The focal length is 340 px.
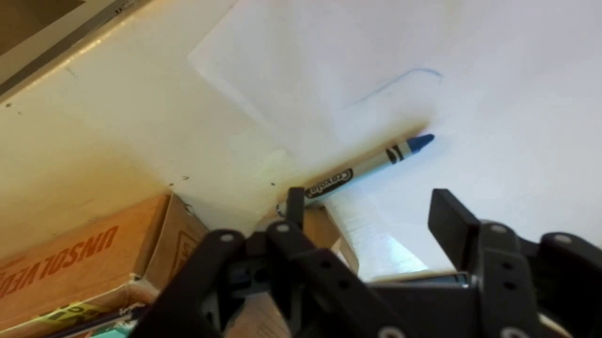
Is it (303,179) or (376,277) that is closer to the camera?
(303,179)

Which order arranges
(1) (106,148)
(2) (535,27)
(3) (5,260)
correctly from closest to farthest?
(2) (535,27) < (1) (106,148) < (3) (5,260)

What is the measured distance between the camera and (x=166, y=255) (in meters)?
0.16

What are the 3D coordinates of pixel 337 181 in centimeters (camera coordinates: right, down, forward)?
(1.8, 0.6, 18.2)

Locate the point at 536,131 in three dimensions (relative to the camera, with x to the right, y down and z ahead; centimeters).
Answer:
(11.8, -2.0, 17.5)

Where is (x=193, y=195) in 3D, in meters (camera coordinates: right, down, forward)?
(-0.060, 0.014, 0.187)

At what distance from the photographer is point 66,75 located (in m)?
0.14

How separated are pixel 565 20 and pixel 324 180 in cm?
12.4

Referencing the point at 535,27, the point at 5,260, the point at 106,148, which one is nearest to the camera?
the point at 535,27

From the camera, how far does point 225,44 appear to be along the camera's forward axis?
0.451 ft

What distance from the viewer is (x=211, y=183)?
0.18 m

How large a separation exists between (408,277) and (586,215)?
0.12 metres

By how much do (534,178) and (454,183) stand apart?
0.154 feet

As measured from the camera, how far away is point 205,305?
0.283 feet

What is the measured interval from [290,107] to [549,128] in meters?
0.13

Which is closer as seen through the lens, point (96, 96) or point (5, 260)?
point (96, 96)

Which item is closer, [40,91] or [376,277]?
[40,91]

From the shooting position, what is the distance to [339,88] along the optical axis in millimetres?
152

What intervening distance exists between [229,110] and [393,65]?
0.245 ft

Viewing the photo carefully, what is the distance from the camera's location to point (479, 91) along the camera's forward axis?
15.8cm

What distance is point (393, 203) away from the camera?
0.664 ft

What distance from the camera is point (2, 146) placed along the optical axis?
6.39 inches
